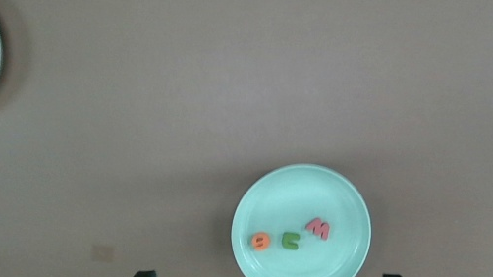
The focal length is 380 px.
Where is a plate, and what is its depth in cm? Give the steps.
Position in the image: (301, 224)
Opposite edges: (232, 233), (370, 233)
Size in the image = 370 - 232 = 138 px
True size ~ 19.8 cm
Distance = focal length * true size / size in the image = 380 * 19.8 / 138 = 54.5 cm
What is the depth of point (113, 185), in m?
0.541
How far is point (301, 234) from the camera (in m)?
0.560
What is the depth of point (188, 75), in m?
0.542
